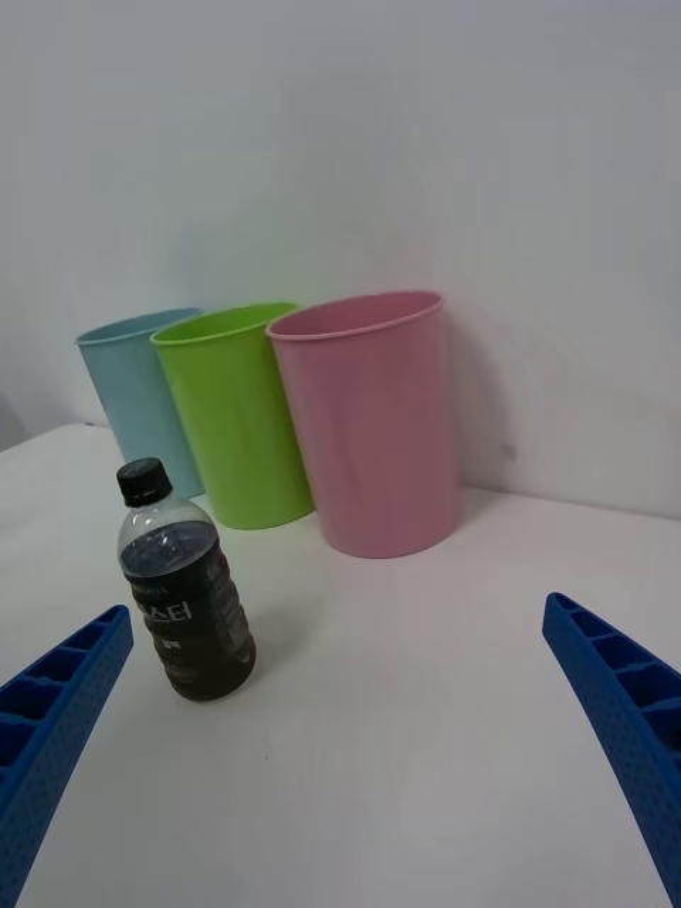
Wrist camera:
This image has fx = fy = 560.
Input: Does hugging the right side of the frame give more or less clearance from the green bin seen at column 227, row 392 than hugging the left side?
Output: more
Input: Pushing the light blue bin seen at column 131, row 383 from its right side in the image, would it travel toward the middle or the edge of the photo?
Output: the edge
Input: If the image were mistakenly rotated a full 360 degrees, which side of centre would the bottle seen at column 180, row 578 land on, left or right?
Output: left
